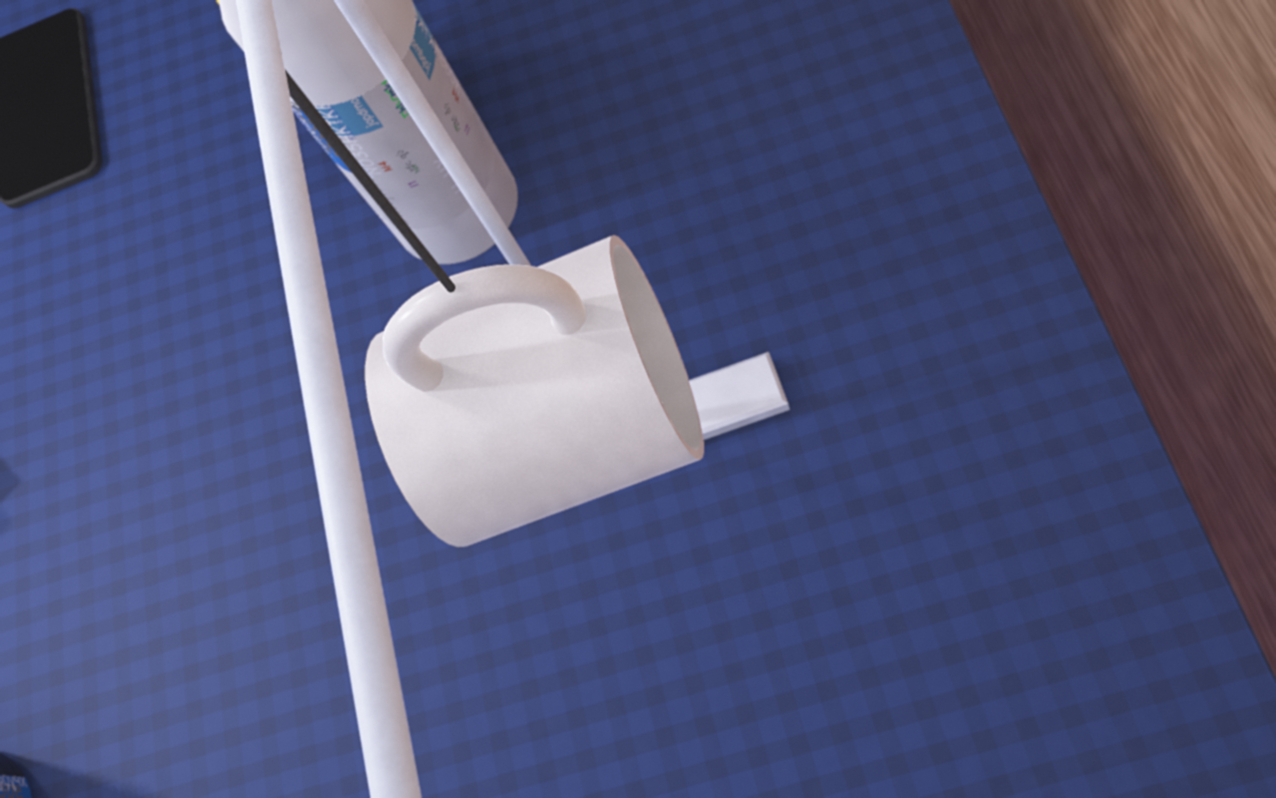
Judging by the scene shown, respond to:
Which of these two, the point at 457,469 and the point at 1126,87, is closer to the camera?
the point at 457,469

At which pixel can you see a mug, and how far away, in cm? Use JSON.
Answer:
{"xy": [529, 392], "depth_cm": 31.3}

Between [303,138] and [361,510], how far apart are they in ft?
1.951

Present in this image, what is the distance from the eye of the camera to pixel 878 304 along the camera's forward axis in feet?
1.895

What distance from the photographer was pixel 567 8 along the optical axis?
0.696 m

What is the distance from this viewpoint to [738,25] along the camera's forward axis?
66.3 centimetres

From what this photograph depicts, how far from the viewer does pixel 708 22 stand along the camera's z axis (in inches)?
26.31

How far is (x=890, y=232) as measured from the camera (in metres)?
0.591

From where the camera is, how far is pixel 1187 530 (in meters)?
0.505

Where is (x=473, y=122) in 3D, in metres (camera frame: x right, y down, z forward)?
(-0.086, -0.143, 0.584)

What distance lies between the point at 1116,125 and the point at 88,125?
2.159 feet

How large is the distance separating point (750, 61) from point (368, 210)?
24.1 cm

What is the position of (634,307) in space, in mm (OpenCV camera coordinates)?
(-1, -30, 373)

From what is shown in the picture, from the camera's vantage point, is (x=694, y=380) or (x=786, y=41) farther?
(x=786, y=41)

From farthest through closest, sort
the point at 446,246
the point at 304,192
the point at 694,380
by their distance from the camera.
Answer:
1. the point at 446,246
2. the point at 694,380
3. the point at 304,192

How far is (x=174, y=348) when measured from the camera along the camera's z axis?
26.15 inches

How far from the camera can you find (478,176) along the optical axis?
0.598 metres

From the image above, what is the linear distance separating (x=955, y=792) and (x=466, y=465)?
0.291m
